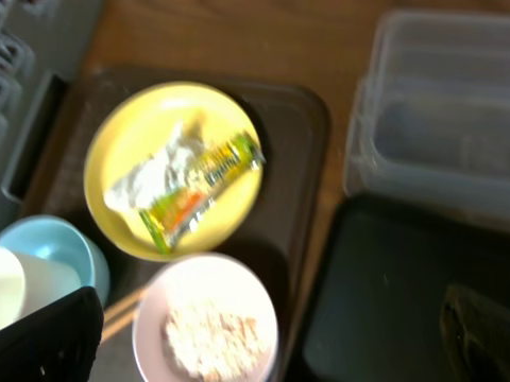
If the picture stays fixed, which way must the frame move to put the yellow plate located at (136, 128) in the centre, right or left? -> left
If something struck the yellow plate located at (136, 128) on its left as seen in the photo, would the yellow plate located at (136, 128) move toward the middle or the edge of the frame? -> the middle
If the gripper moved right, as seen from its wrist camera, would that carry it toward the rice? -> no
